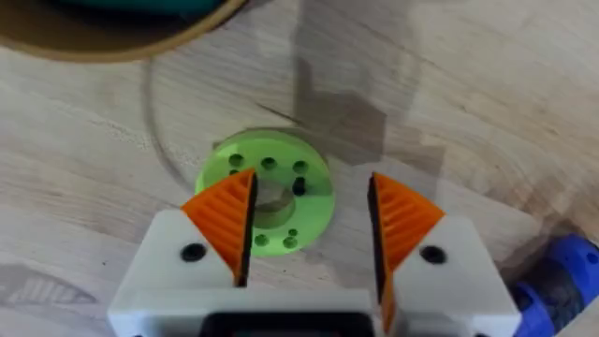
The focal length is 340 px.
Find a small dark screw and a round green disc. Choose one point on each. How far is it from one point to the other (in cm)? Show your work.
Small dark screw: at (433, 254), depth ~ 12.0 cm
Round green disc: at (292, 214), depth ~ 22.1 cm
Offset in the image plane ~ 5.3 cm
Depth offset = 22.1 - 12.0 = 10.1 cm
Straight-line distance = sqrt(offset in the image plane**2 + depth offset**2) = sqrt(5.3**2 + 10.1**2) = 11.4 cm
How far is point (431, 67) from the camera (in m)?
0.201
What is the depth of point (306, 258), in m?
0.263
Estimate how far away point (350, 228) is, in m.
0.251
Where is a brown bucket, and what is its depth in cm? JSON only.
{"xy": [44, 31], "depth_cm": 10.9}
